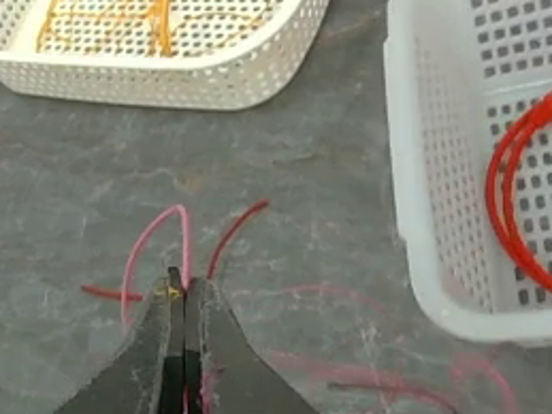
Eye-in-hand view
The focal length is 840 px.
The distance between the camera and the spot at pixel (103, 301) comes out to 60.3 centimetres.
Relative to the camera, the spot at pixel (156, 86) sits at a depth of 65.1 centimetres.
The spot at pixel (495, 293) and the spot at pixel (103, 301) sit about 27.3 centimetres from each other.
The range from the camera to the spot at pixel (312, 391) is 52.0 centimetres.
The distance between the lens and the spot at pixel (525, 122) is 56.4 centimetres.
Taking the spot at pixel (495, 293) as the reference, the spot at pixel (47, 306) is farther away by 10.4 centimetres.
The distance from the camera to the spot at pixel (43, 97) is 74.6 centimetres.
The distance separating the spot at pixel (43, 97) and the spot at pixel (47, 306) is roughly 22.3 centimetres.
